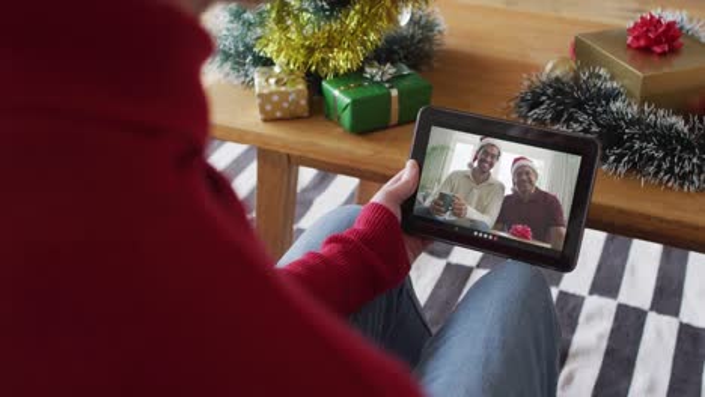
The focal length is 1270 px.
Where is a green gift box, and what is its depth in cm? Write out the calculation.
Pixel: (375, 96)
Edges: (324, 104), (431, 89)
Span in pixels = sqrt((431 - 324)**2 + (104 - 89)**2) = 108 px
Actual span ~ 16.3 cm
Distance = focal length * actual span / span in pixels = 1270 * 16.3 / 108 = 191.7 cm
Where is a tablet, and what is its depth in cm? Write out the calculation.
Pixel: (502, 187)
Edges: (412, 157), (586, 211)
Span in pixels = sqrt((586 - 412)**2 + (211 - 157)**2) = 182 px
Actual span ~ 25.1 cm
Distance = focal length * actual span / span in pixels = 1270 * 25.1 / 182 = 175.1 cm
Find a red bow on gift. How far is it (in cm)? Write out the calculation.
Pixel: (654, 35)
Edges: (627, 30), (680, 38)
Span in pixels = sqrt((680 - 627)**2 + (38 - 30)**2) = 54 px
Actual span ~ 8.1 cm
Distance = focal length * actual span / span in pixels = 1270 * 8.1 / 54 = 190.5 cm
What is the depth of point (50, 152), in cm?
103.0
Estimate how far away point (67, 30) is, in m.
1.036
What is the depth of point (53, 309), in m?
1.040
